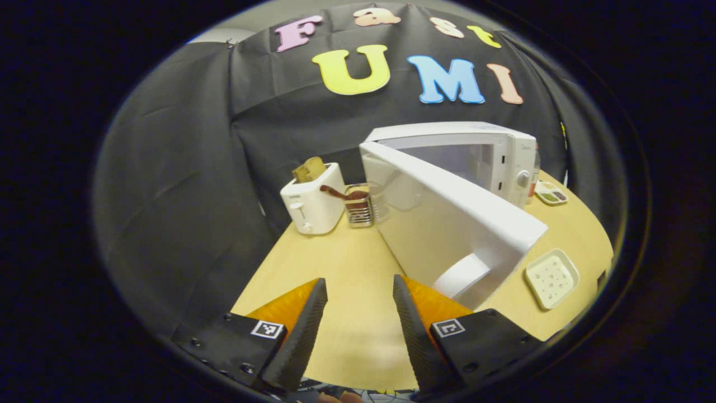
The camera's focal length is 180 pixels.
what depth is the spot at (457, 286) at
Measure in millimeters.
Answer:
103
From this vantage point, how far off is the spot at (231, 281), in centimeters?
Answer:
64.8
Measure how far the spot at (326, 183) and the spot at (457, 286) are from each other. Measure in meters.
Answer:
0.487
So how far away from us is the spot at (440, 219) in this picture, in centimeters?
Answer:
15.8
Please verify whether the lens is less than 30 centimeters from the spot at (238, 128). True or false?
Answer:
false
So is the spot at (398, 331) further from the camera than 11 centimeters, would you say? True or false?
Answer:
true
